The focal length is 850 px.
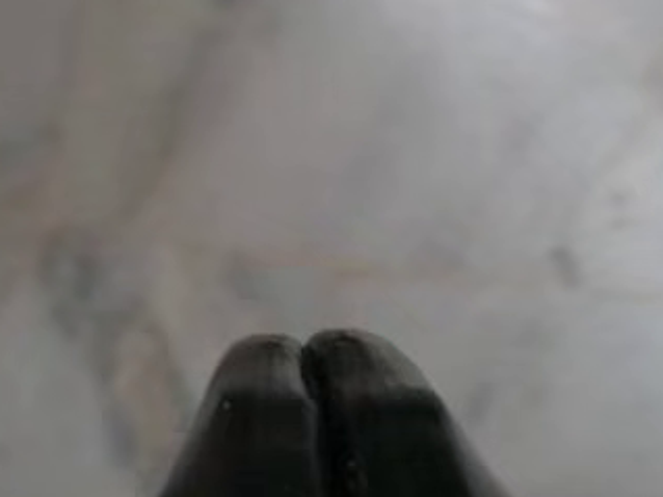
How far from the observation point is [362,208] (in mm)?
695

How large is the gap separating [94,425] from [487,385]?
1.048 feet

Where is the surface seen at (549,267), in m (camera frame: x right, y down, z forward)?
(0.169, 0.016, 0.681)

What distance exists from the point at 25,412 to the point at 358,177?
343 mm

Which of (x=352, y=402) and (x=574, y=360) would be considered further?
(x=574, y=360)

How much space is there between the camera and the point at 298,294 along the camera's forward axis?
2.239ft

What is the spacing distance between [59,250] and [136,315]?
0.09 metres

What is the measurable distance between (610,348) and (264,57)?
14.59 inches

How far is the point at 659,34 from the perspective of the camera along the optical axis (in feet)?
2.35

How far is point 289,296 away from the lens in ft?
2.24

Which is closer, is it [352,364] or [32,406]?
[352,364]

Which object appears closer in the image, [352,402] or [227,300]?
[352,402]

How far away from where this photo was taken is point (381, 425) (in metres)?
0.07

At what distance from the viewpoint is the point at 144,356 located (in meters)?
0.68

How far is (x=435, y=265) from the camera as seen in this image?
685 millimetres

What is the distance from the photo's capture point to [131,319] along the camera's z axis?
0.69m

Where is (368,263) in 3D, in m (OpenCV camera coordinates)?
(0.028, 0.013, 0.687)

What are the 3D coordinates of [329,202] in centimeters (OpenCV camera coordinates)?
(-0.3, -3.6, 69.8)

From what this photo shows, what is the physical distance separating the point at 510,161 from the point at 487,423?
0.689 ft

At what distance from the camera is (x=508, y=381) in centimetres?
66.5
